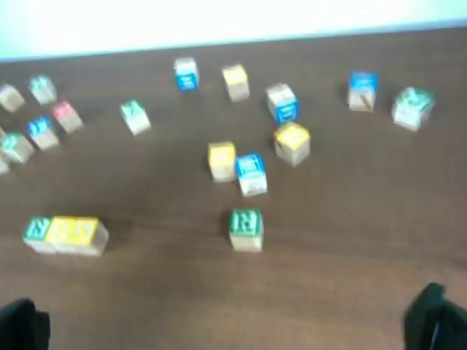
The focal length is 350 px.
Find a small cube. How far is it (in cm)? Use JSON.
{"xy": [283, 107], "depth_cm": 46.1}
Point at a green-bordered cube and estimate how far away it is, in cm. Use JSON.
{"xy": [38, 226], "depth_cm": 41.2}
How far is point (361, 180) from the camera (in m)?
0.396
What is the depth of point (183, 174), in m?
0.458
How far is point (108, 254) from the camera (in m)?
0.405
